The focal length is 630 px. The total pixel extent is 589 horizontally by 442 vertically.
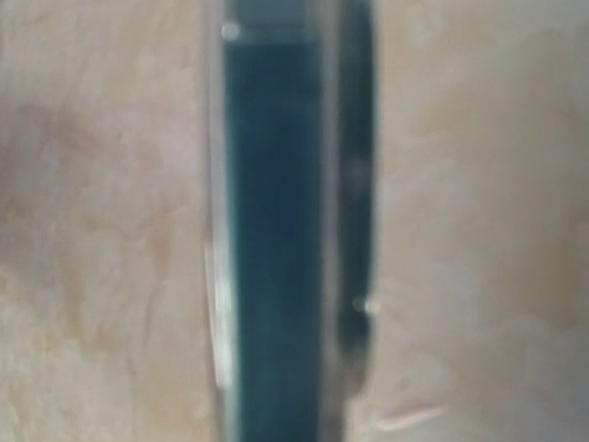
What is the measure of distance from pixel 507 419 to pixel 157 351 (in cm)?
15.4

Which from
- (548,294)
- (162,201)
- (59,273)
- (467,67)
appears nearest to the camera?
(548,294)

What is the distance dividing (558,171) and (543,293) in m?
0.031

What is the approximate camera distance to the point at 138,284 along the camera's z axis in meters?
0.275

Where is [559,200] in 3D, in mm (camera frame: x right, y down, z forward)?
(67, -5, 155)

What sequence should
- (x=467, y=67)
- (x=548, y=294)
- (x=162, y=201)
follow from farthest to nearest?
(x=162, y=201)
(x=467, y=67)
(x=548, y=294)

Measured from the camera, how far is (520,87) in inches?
6.54

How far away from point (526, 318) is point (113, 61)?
0.248 meters

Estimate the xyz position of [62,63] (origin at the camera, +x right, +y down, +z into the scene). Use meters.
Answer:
(-0.139, -0.095, 0.362)

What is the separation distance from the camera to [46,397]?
325mm

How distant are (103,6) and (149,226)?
143 millimetres

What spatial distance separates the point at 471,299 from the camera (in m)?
0.168

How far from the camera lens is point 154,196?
0.276m

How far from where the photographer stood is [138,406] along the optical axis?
265mm

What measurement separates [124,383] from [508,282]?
183mm

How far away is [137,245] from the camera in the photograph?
0.280m

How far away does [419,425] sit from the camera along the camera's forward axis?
0.174 metres

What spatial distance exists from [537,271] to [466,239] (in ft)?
0.074

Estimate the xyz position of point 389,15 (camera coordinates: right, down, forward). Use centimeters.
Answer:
(3.1, -6.7, 20.0)

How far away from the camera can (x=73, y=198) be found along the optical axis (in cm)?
32.9

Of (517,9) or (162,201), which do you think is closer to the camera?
(517,9)

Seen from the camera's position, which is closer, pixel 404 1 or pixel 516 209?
pixel 516 209

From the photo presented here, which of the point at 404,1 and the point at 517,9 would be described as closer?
the point at 517,9
